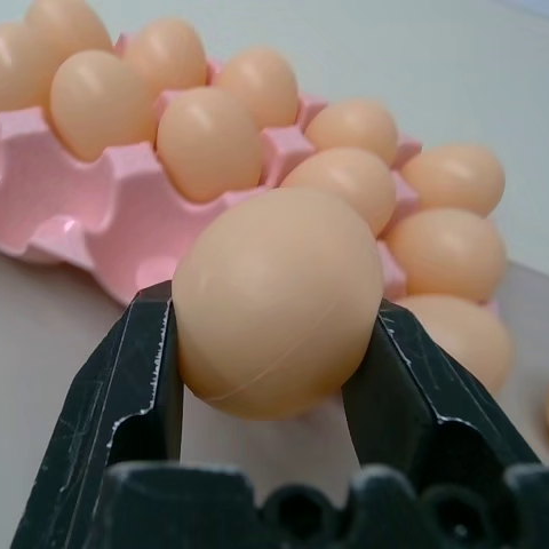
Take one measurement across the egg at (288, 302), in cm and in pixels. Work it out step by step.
True span ≈ 3.7 cm
Edge pixels: (175, 314), (382, 293)
Span in the image = √((382 - 175)² + (314 - 293)²) = 208 px
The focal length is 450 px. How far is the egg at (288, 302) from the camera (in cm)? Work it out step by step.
Distance from the camera = focal length × true span / span in the image = 450 × 3.7 / 208 = 8.0 cm
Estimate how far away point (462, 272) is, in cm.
15.4
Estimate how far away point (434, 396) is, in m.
0.064
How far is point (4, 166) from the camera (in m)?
0.167
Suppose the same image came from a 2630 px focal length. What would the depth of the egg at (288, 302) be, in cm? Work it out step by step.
Distance from the camera = focal length × true span / span in the image = 2630 × 3.7 / 208 = 46.8 cm
